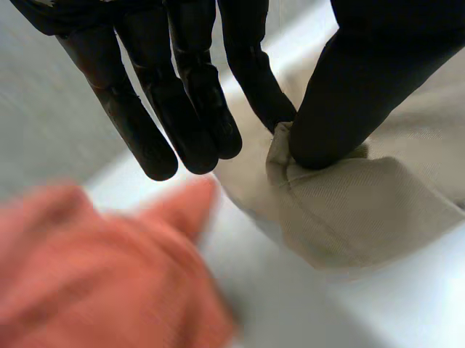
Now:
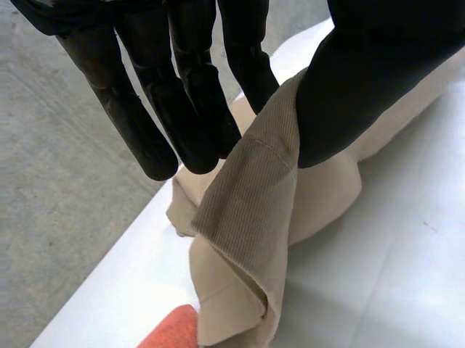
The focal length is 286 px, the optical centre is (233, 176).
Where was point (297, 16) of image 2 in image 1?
out of view
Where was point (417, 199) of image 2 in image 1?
[451, 122]
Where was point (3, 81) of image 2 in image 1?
out of view
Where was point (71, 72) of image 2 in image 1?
out of view
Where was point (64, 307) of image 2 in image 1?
[106, 171]
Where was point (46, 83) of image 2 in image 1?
out of view
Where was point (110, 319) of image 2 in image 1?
[144, 182]
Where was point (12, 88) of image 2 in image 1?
out of view
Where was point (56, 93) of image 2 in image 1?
out of view
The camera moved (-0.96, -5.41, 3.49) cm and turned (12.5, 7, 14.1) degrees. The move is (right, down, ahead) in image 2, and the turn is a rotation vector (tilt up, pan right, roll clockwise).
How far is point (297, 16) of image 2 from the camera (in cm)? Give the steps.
In image 1: out of view, so can't triangulate
Depth: about 96.1 cm
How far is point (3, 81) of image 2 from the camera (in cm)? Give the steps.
In image 1: out of view, so can't triangulate
Depth: about 50.0 cm
